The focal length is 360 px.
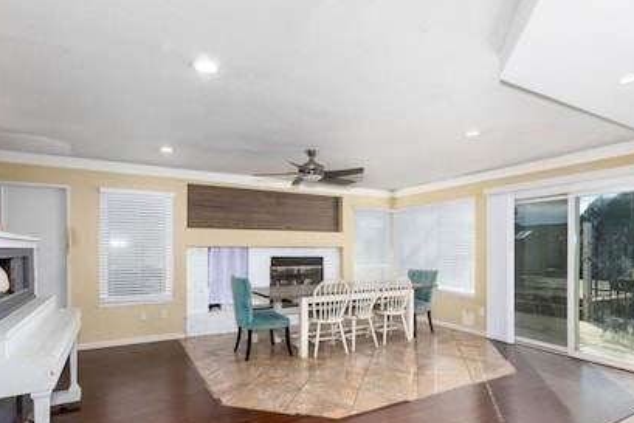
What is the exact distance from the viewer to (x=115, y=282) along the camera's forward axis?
4.68 metres

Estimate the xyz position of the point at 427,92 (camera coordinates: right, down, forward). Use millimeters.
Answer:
(800, -847, 2769)

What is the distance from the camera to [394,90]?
275 cm

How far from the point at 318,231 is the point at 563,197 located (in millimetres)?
3561

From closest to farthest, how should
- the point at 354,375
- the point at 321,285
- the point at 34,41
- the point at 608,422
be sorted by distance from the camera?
the point at 34,41 → the point at 608,422 → the point at 354,375 → the point at 321,285

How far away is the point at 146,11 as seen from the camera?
1.83 m

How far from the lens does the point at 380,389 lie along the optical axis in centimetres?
313

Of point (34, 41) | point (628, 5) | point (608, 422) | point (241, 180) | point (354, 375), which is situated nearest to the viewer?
point (628, 5)

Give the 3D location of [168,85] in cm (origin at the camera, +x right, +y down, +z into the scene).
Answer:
(-106, -87, 263)

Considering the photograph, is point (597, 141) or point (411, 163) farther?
point (411, 163)

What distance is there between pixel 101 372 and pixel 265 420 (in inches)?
82.9

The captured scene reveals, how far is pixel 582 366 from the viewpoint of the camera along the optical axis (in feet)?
12.6

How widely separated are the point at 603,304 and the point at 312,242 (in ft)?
13.3

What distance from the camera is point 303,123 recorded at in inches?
134

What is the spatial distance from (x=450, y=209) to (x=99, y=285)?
5424mm

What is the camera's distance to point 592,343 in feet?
13.6

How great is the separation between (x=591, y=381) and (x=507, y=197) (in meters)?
2.49

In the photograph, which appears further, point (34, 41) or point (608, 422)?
point (608, 422)

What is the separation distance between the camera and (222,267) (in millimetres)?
5527

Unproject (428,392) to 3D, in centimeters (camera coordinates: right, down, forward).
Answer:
(100, 166, 308)

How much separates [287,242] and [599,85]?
177 inches

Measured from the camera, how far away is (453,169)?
5332mm

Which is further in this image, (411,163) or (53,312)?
(411,163)
